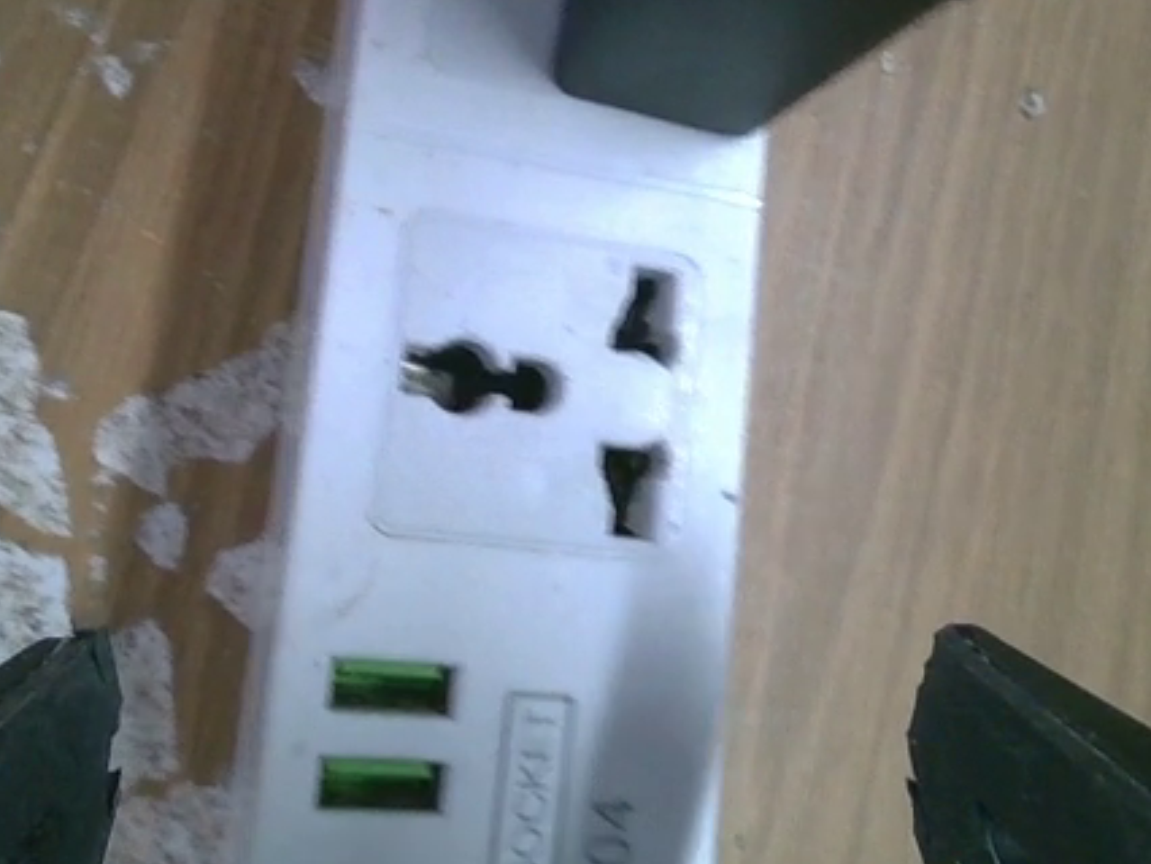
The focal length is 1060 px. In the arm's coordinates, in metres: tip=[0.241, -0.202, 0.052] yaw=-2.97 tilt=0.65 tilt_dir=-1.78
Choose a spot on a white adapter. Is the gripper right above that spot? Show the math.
White adapter: pixel (493, 668)
Going straight down, the gripper lands at: (479, 679)
Gap right in the picture ≈ 0.001 m
Gap up in the picture ≈ 0.001 m
Picture right, in the arm's axes = (cos(yaw), sin(yaw)) = (cos(-2.97), sin(-2.97)) = (-0.985, -0.171)
Picture up, in the arm's axes = (-sin(yaw), cos(yaw)) = (0.171, -0.985)
Move = gap right * picture right + gap up * picture up = 0.001 * (-0.985, -0.171) + 0.001 * (0.171, -0.985) = (-0.001, -0.001) m
New position = tip + move = (0.241, -0.202) + (-0.001, -0.001) = (0.240, -0.203) m
Length of the move = sqrt((-0.001)^2 + (-0.001)^2) = 0.001 m
Lined up (within 0.02 m)? 0.001 < 0.02, so yes
